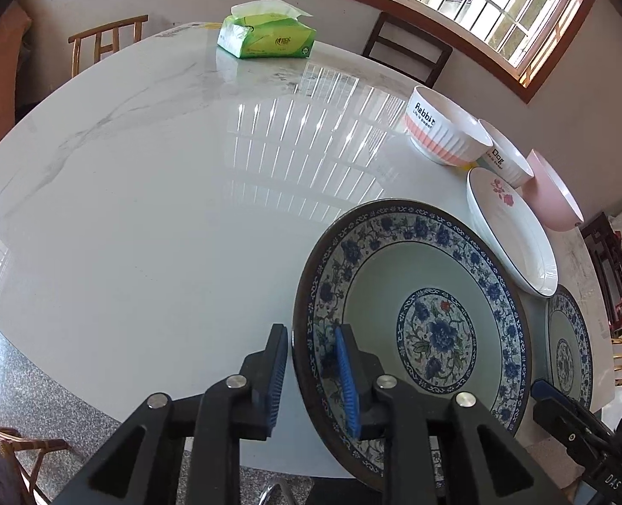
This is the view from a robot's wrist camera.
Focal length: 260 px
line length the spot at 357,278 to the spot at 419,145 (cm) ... 20.7
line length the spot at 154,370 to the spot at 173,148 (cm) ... 16.2
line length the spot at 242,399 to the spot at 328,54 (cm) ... 56.3
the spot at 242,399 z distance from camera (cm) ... 7.0
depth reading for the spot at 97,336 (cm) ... 9.8
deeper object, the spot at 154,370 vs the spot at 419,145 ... spot at 419,145
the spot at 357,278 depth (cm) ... 15.2
